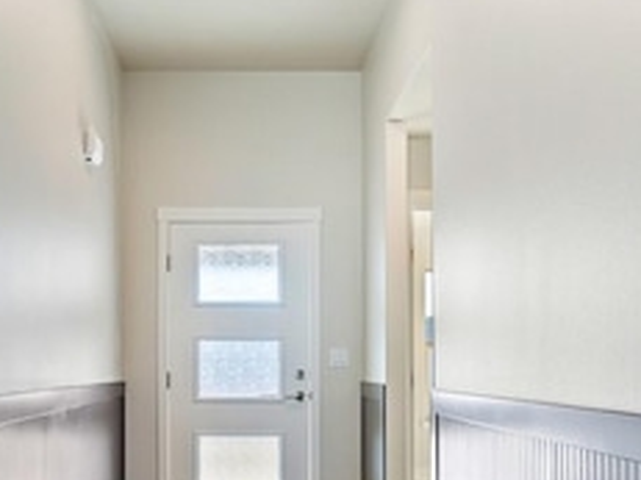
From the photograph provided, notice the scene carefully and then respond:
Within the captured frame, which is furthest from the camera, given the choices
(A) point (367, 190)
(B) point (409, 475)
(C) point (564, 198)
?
(A) point (367, 190)

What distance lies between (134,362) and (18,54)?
2604 millimetres

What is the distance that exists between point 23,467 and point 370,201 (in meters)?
2.81

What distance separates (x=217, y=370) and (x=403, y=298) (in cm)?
136

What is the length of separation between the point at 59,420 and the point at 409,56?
2.05 meters

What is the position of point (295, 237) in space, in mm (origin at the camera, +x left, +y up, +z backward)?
(153, -1, -5288)

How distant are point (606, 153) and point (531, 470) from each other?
0.78 meters

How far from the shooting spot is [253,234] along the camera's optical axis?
529 cm

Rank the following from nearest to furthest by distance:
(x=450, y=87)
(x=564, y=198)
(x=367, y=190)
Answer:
(x=564, y=198) < (x=450, y=87) < (x=367, y=190)

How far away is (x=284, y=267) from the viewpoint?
527 cm

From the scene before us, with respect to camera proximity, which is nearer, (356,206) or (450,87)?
(450,87)

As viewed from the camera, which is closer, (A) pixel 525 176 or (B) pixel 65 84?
(A) pixel 525 176

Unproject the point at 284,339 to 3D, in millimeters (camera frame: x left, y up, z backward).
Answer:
(215, -593, -5225)

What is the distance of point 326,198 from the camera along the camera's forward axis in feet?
17.4

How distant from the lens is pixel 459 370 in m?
2.97

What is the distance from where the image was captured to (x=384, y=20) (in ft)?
15.0

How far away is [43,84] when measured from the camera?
323 centimetres

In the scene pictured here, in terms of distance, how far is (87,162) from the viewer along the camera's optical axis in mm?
4084

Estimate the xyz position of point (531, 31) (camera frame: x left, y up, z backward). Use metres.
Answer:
(-0.49, 0.48, -2.26)

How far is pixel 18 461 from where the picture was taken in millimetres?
2611

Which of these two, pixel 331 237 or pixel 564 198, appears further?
pixel 331 237

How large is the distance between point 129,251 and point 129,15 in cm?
135

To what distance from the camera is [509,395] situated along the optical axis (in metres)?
2.36
